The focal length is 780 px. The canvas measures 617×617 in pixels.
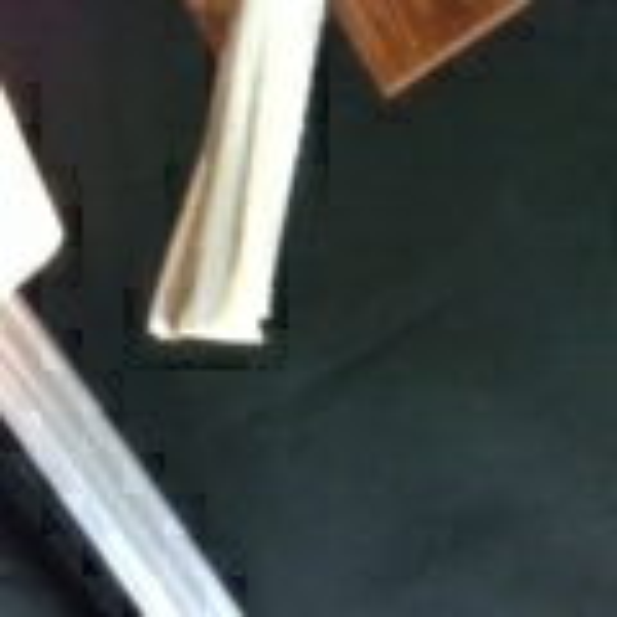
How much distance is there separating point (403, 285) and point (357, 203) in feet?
0.243

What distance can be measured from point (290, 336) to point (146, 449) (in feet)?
0.669

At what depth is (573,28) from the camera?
0.518 meters

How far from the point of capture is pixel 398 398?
2.132 ft

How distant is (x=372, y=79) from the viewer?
0.574 metres

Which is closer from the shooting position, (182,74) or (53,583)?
(182,74)

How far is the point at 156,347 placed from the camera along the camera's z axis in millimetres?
715

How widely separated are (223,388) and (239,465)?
7.8cm

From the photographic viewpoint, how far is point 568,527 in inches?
25.00

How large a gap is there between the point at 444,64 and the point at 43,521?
632 millimetres

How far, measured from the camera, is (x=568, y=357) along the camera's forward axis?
590mm

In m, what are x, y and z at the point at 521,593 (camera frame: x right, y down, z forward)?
(0.161, 0.223, 0.673)

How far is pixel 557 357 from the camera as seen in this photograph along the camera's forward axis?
1.943 feet

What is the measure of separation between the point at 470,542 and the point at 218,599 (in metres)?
0.231

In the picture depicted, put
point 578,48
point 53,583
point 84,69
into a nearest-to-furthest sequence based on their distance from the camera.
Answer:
point 578,48
point 84,69
point 53,583

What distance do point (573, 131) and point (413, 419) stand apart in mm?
258

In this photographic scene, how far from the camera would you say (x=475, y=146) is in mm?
563

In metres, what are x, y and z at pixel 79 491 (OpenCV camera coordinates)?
(-0.163, 0.102, 0.505)

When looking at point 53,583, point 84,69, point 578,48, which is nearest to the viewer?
point 578,48

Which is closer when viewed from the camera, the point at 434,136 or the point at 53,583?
the point at 434,136

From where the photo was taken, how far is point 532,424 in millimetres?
617

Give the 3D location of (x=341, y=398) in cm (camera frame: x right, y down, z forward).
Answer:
(0.7, 5.6, 66.7)
